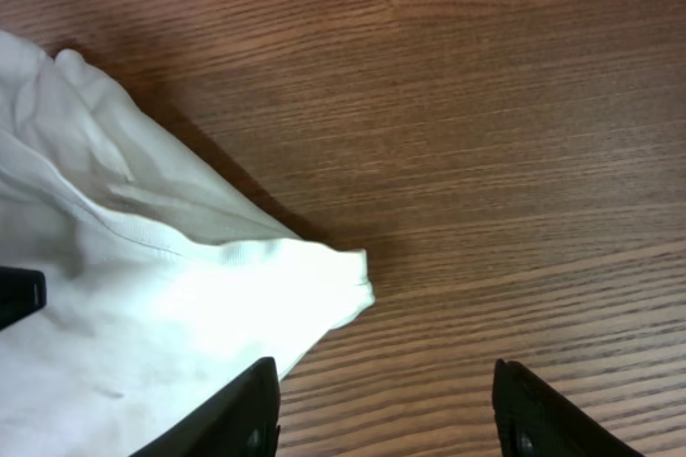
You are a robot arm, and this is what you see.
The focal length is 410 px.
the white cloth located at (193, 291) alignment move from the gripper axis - Left 8.8 centimetres, down 2.8 centimetres.
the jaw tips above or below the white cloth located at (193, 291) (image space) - Below.
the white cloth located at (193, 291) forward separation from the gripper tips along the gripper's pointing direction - 7.8 centimetres.
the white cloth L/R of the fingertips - Left.
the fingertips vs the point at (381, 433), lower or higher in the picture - Higher.
